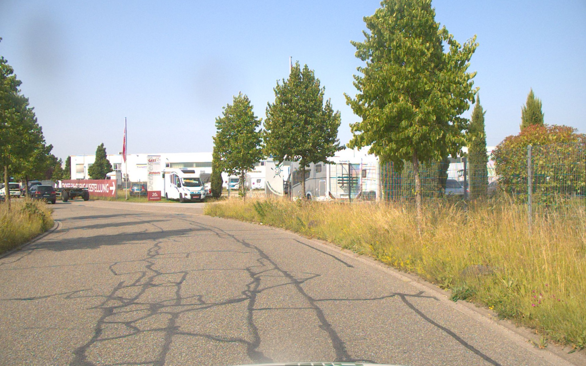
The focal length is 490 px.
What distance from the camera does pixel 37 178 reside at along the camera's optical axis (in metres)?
22.8

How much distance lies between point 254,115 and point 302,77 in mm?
7148

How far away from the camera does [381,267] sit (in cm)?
855

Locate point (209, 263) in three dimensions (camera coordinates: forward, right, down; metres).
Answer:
(9.02, -1.61, 1.45)

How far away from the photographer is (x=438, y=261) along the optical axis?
7498 mm

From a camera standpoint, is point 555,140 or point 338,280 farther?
point 555,140

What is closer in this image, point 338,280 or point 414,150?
point 338,280

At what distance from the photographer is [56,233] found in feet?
53.3

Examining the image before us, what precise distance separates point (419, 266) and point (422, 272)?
12 cm

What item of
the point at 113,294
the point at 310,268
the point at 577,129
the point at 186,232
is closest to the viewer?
the point at 113,294

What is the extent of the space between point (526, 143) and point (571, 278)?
628cm

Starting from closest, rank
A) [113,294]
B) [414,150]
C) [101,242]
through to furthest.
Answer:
1. [113,294]
2. [414,150]
3. [101,242]

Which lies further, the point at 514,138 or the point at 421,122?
the point at 514,138

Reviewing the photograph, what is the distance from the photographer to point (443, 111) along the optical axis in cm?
970

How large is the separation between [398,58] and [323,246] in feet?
14.2

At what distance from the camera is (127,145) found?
48730mm

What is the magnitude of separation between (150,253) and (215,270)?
9.03ft

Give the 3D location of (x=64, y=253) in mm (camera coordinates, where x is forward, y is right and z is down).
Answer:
(10900, -5150, 1561)

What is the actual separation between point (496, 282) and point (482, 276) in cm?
29

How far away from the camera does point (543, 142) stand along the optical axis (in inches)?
446

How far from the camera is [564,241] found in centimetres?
590

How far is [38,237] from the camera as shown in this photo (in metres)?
14.6

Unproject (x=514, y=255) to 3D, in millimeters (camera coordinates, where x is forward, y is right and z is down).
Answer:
(6296, 2770, 922)
